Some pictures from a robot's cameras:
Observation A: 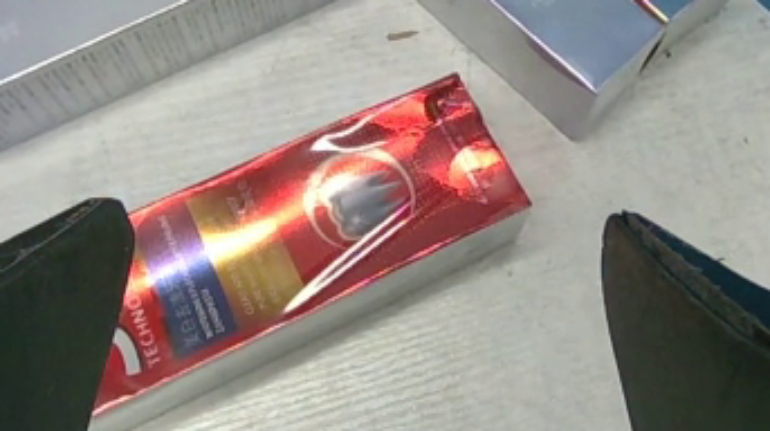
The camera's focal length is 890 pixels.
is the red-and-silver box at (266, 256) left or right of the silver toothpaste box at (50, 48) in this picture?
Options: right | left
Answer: right
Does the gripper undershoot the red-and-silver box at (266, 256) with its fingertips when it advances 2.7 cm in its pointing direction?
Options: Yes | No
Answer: Yes
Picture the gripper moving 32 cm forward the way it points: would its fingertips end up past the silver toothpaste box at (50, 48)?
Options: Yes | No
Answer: Yes
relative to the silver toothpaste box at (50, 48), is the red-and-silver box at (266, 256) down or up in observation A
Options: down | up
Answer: down
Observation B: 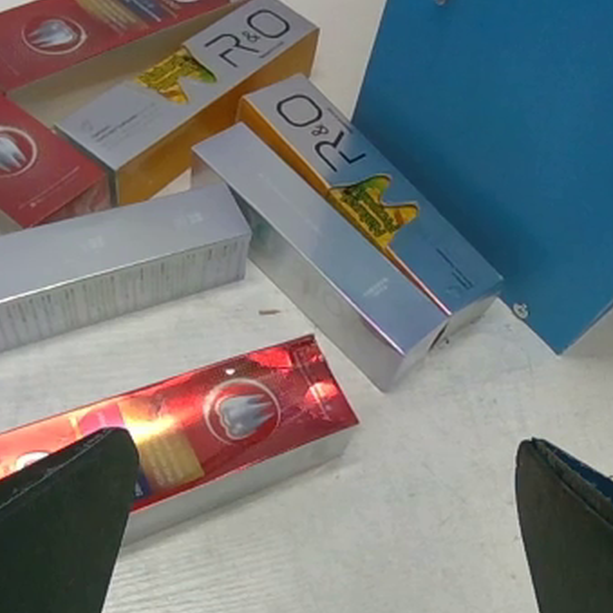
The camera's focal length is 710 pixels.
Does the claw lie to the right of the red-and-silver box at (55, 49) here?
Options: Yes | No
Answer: Yes
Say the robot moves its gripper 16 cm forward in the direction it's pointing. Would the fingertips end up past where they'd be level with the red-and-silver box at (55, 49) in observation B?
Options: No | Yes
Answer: No
